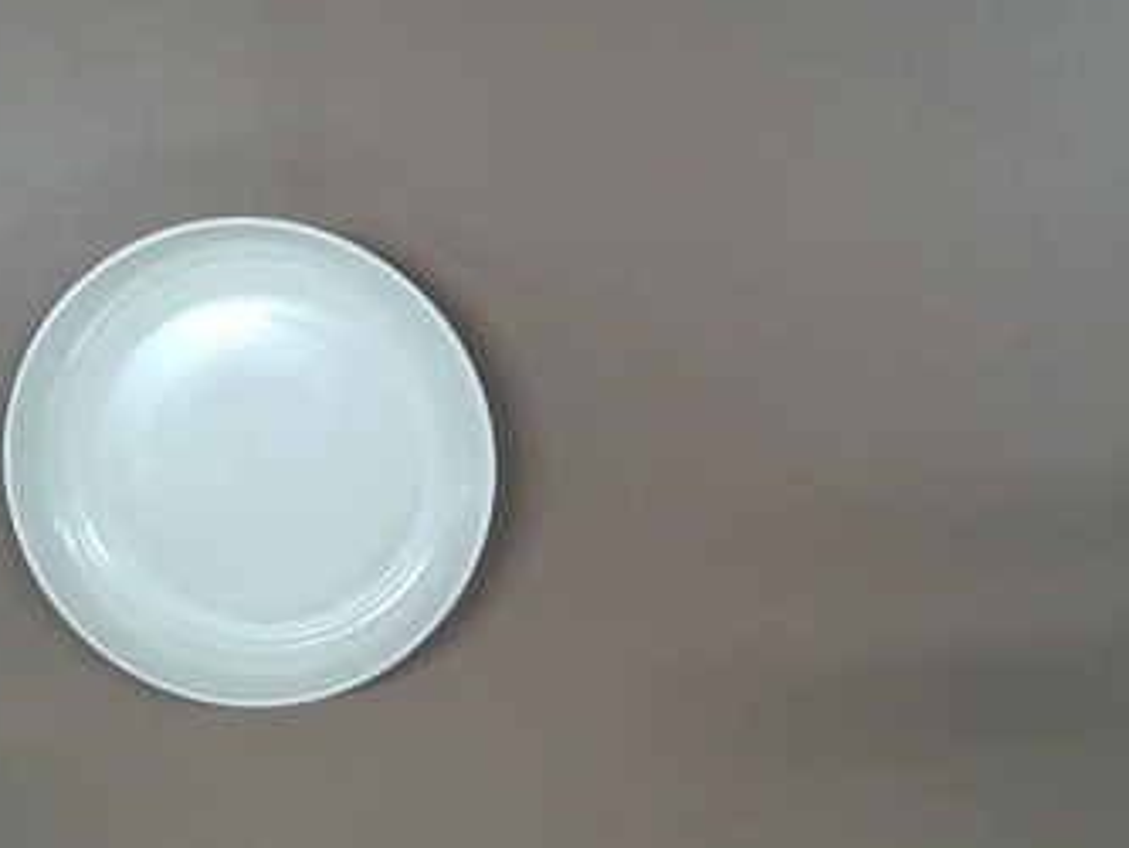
The width across the beige plate works out to 200 mm.
